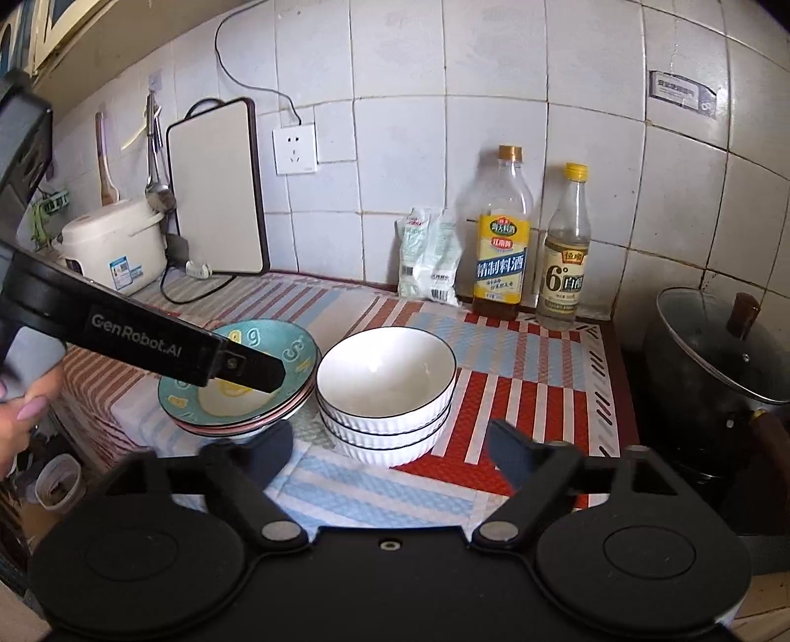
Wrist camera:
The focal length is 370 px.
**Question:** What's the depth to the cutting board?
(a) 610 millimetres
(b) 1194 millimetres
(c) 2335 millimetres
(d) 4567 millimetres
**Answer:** a

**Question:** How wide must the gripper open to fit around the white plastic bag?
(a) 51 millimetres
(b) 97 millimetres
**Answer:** b

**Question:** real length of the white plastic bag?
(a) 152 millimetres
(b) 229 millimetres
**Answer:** a

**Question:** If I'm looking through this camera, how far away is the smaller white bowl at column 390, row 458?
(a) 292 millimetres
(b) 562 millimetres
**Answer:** a

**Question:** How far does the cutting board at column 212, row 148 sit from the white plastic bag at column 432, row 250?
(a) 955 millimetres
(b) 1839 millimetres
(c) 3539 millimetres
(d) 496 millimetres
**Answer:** d

